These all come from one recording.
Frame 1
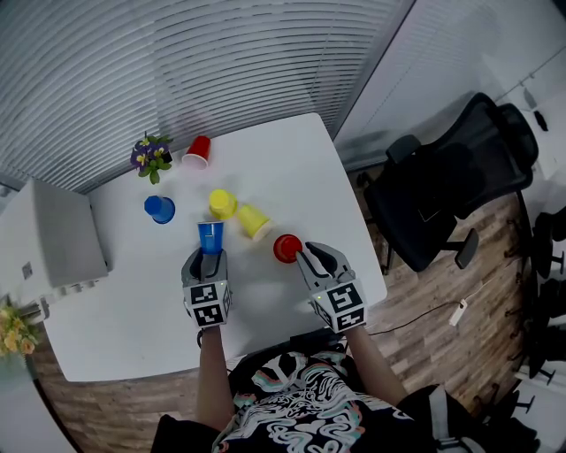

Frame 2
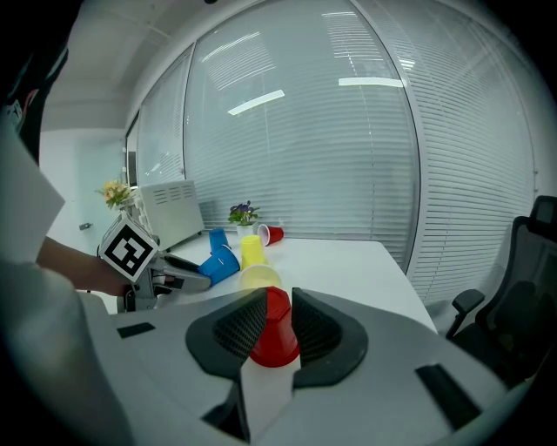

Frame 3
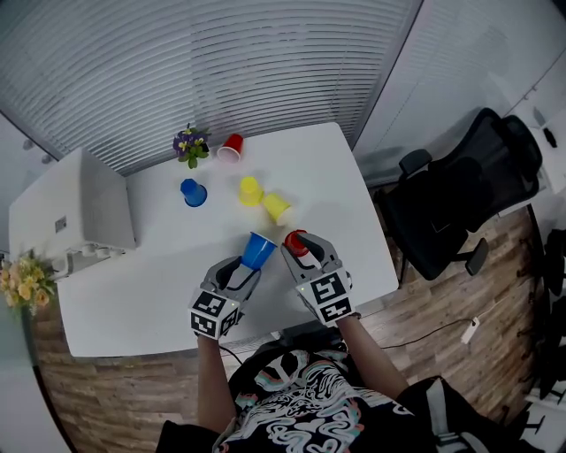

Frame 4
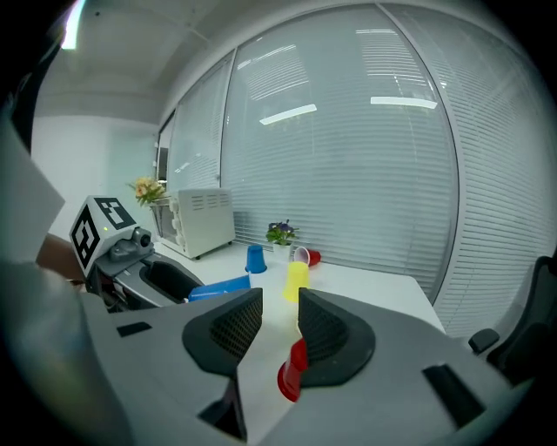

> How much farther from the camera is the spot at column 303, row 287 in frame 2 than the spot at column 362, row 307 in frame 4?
17.0 cm.
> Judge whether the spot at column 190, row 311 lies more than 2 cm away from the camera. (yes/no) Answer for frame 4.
Yes.
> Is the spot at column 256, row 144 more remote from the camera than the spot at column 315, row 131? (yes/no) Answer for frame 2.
Yes.
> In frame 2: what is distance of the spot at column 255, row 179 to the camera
About 52.3 cm.
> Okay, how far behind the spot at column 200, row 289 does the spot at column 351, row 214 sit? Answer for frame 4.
About 29.6 cm.
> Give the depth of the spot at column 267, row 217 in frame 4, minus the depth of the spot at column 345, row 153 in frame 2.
22.2 cm.
